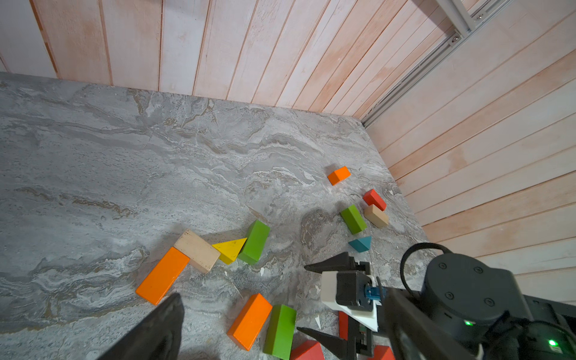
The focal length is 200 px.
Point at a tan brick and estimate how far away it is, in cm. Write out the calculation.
Location: (196, 250)
Edge pixels: (178, 238), (214, 264)
Apparent span = sqrt((214 - 178)^2 + (264 - 238)^2) = 44 px
True span: about 5.9 cm
Depth = focal length * true span / apparent span = 200 * 5.9 / 44 = 26.8 cm
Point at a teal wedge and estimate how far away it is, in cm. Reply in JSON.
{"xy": [361, 244], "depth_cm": 45.2}
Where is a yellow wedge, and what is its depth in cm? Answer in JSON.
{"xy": [229, 249], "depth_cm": 30.2}
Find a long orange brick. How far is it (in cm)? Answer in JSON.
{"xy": [163, 276], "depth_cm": 24.8}
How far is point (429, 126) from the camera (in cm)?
69.1
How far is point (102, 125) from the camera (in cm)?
31.6
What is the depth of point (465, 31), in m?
0.556
